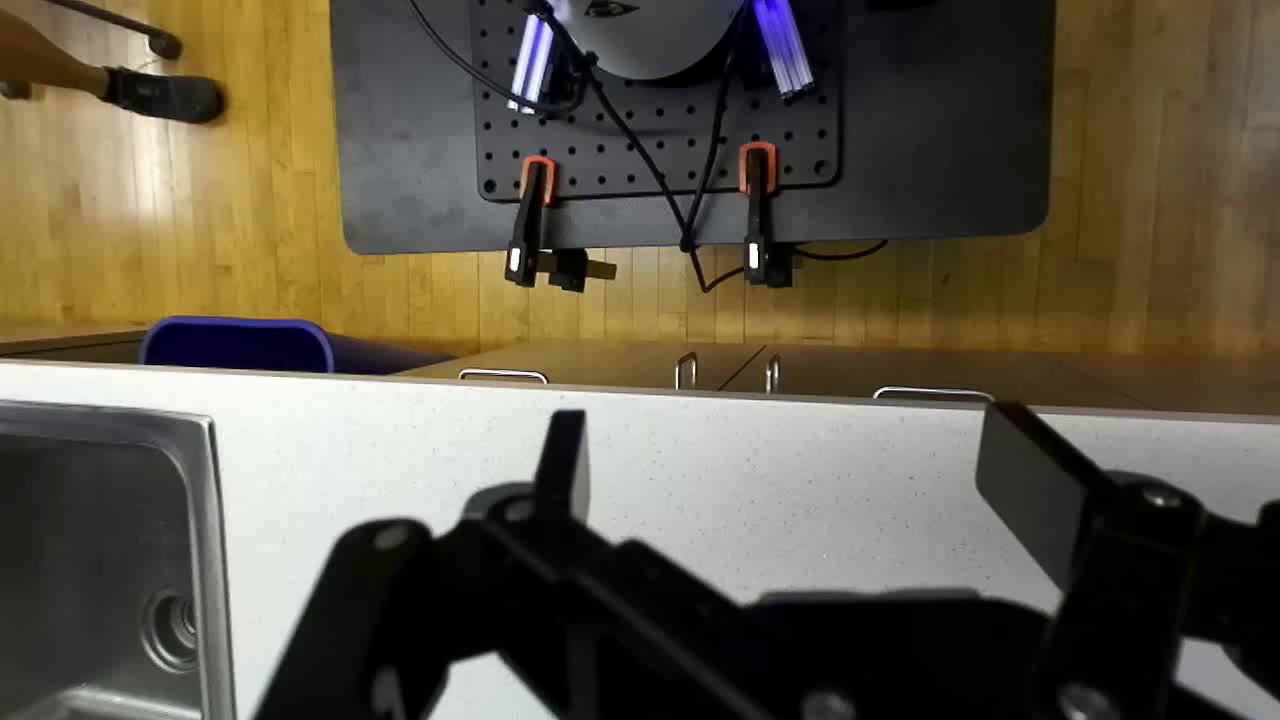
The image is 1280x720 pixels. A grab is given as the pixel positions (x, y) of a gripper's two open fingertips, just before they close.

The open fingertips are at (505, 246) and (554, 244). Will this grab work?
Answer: Yes

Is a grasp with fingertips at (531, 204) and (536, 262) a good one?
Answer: No

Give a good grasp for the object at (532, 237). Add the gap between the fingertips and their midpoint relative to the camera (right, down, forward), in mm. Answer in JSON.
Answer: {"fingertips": [[503, 229], [564, 224]], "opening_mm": 56, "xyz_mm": [-96, -106, 622]}

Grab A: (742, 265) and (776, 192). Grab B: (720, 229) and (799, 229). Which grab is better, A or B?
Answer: B

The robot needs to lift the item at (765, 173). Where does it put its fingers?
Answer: [[738, 213], [780, 211]]

